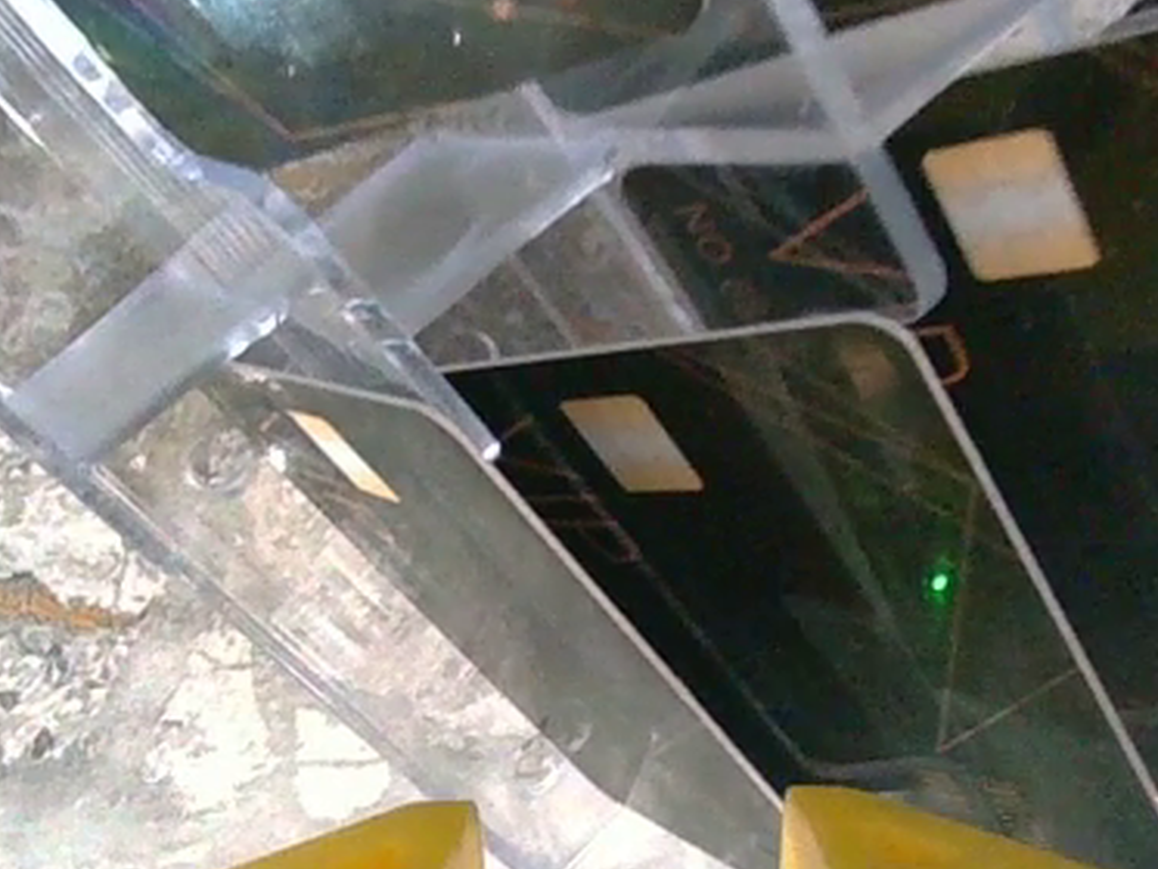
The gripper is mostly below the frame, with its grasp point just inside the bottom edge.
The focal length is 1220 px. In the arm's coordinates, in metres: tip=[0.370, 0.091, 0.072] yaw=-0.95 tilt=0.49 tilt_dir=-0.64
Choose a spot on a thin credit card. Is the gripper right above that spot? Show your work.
Thin credit card: pixel (774, 498)
Where the gripper would land: (404, 564)
Gap right in the picture ~ 0.014 m
Gap up in the picture ~ 0.025 m
Picture right, in the arm's axes = (cos(yaw), sin(yaw)) = (cos(-0.95), sin(-0.95)) = (0.582, -0.813)
Picture up, in the arm's axes = (-sin(yaw), cos(yaw)) = (0.813, 0.582)
Move = gap right * picture right + gap up * picture up = 0.014 * (0.582, -0.813) + 0.025 * (0.813, 0.582) = (0.028, 0.003) m
Goal = tip + move = (0.370, 0.091) + (0.028, 0.003) = (0.398, 0.094) m
Length of the move = sqrt(0.028**2 + 0.003**2) = 0.028 m
Lined up (within 0.02 m)? 0.028 >= 0.02, so no
